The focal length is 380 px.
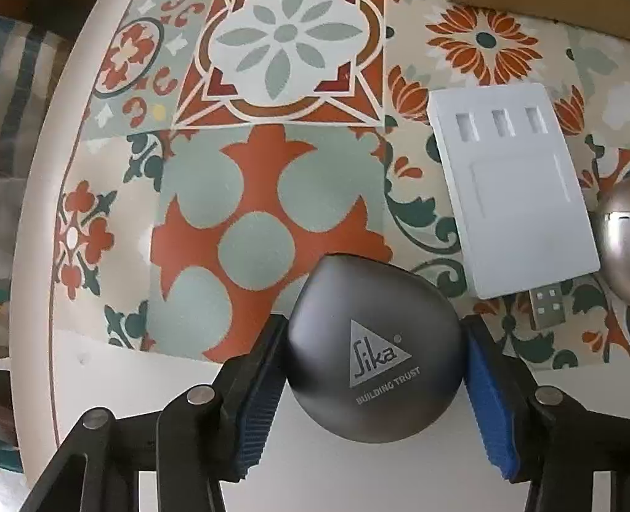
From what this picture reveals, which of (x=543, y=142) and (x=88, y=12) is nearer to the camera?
(x=543, y=142)

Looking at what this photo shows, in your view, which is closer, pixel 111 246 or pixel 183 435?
pixel 183 435

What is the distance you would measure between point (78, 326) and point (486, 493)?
180 millimetres

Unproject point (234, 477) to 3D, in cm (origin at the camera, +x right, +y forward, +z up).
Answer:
(-1.9, 7.0, -4.7)

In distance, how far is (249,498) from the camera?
124mm

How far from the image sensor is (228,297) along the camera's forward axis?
13.5 centimetres

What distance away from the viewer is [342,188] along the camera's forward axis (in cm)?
13.5

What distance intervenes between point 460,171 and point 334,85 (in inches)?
2.53

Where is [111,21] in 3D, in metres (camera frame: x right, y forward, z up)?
(-0.128, 0.170, 0.133)

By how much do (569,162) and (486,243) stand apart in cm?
4.5

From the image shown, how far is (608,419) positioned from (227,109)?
166mm

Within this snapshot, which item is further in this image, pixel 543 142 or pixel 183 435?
pixel 543 142

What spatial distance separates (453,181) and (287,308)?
0.070 meters

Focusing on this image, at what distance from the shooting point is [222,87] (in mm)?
149

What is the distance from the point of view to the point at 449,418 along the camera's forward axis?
11.8 centimetres

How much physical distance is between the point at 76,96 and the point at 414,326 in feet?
0.653

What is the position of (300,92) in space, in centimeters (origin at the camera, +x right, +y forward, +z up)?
(-0.7, 14.4, 6.6)

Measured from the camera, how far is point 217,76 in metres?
0.151

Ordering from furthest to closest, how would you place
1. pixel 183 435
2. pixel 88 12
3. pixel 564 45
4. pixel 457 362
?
pixel 88 12 > pixel 564 45 > pixel 457 362 > pixel 183 435

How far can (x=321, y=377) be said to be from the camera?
10.0cm

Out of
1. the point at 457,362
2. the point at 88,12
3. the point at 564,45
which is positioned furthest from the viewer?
the point at 88,12

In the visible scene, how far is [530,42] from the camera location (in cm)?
13.3

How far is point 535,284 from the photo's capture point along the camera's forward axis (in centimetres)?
10.5
